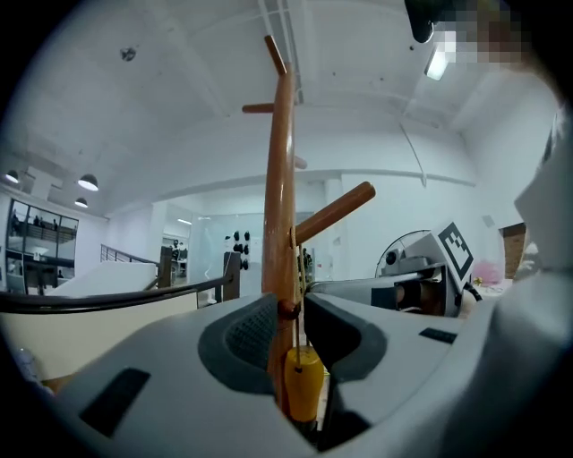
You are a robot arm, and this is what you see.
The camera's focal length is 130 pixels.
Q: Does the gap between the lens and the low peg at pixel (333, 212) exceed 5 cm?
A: Yes
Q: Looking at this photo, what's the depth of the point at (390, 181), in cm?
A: 124.4 cm
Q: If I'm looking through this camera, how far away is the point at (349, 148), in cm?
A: 136.6 cm
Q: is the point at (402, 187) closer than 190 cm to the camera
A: Yes
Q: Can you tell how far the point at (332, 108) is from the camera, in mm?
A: 1522 mm
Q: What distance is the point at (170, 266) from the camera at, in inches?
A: 69.6 in
